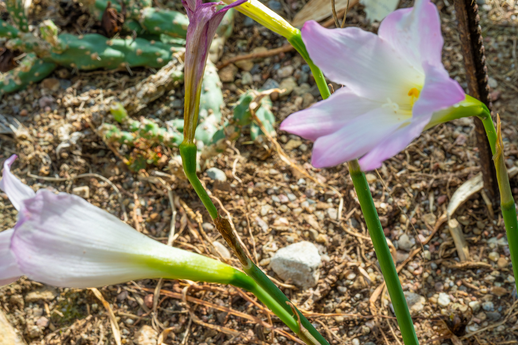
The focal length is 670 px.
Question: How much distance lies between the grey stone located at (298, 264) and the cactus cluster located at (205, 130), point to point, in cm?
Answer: roughly 16.6 cm

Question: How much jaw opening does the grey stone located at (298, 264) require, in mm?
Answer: roughly 40 mm

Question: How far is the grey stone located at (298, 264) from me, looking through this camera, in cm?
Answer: roughly 55.9 cm

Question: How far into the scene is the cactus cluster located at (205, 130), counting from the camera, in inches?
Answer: roughly 25.7 in

